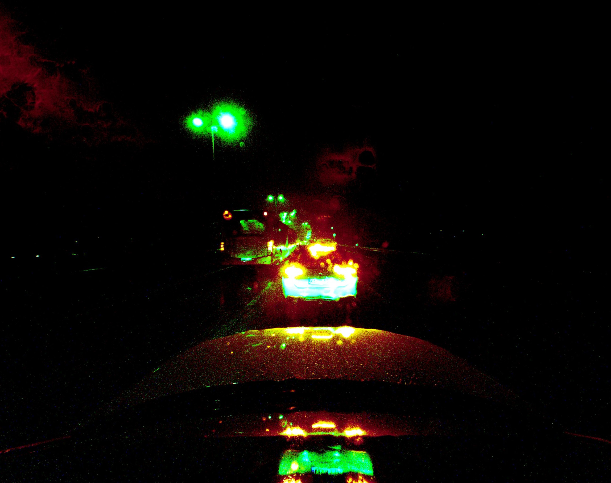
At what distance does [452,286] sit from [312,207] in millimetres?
5589

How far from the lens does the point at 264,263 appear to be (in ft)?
35.9

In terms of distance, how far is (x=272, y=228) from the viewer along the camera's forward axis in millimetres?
11064

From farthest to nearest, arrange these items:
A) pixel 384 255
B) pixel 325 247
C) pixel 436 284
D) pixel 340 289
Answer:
pixel 384 255
pixel 436 284
pixel 325 247
pixel 340 289

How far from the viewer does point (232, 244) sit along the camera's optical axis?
1094 centimetres

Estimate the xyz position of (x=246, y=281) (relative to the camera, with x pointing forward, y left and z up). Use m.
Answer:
(10.96, 3.03, -1.98)

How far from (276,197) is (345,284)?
139ft

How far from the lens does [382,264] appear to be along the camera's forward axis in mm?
13986

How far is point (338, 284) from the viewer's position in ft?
15.7

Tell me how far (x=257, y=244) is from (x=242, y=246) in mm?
716

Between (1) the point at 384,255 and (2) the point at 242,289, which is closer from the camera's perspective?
(2) the point at 242,289

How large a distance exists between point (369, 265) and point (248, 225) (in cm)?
760

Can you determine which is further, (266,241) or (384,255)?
(384,255)

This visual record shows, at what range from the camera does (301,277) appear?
15.9ft

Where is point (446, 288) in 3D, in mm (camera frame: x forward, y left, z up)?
(7039, -4206, -1474)

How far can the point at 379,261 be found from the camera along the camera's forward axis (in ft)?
51.4

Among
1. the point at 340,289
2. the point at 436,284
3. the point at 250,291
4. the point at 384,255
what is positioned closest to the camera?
the point at 340,289

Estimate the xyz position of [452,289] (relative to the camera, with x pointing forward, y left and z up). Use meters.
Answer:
(6.97, -4.35, -1.47)

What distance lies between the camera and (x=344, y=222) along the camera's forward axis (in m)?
74.3

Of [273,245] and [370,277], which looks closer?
[370,277]

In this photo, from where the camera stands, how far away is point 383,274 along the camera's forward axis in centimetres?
1006

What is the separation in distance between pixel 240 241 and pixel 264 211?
5.94ft

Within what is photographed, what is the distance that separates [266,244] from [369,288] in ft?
18.4
